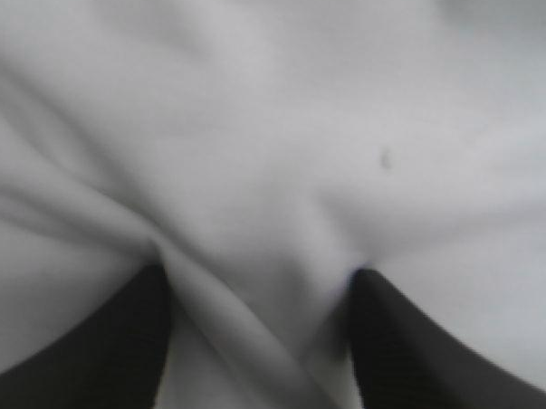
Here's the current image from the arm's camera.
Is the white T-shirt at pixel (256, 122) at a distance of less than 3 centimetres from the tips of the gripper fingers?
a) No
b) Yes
a)

